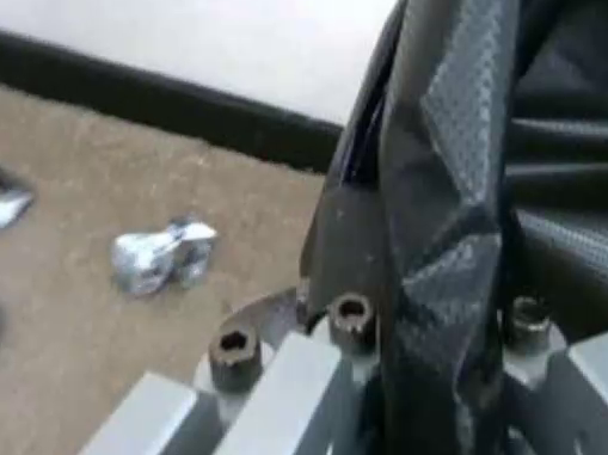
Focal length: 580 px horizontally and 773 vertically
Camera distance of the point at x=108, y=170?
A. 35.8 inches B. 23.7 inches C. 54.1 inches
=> B
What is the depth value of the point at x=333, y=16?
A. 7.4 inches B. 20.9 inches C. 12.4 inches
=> B
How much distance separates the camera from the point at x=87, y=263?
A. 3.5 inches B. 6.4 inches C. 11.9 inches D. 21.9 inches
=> D
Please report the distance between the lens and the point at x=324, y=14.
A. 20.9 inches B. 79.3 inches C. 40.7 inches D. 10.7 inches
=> A
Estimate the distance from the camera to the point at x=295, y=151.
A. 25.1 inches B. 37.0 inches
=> A
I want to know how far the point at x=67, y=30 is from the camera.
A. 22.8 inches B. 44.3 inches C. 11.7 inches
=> A
